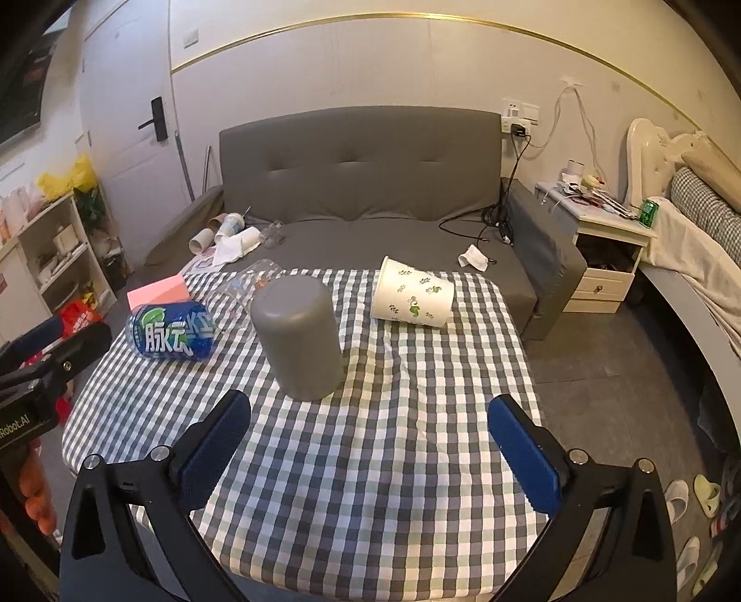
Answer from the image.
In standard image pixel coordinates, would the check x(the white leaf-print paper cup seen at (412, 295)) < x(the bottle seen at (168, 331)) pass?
no
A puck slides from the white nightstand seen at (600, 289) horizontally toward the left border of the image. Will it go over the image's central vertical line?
yes
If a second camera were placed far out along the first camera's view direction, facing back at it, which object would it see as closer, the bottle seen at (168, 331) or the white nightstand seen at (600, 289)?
the white nightstand
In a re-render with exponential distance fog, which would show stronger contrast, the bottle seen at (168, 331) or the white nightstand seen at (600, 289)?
the bottle
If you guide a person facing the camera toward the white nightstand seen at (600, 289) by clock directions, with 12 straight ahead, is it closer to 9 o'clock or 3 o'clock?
9 o'clock
